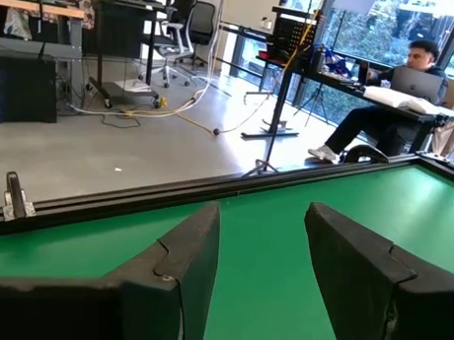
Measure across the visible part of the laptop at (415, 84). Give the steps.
True span: about 28.6 cm
Edges: (393, 78), (438, 91)
Span in pixels = sqrt((438 - 393)^2 + (91 - 78)^2) = 47 px
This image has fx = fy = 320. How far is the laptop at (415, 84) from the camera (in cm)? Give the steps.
Distance from the camera = focal length * true span / span in pixels = 320 * 28.6 / 47 = 194.7 cm
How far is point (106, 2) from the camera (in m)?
2.63
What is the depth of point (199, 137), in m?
2.73
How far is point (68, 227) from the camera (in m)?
0.32
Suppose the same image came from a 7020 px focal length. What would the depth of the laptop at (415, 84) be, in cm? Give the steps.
Distance from the camera = focal length * true span / span in pixels = 7020 * 28.6 / 47 = 4271.7 cm
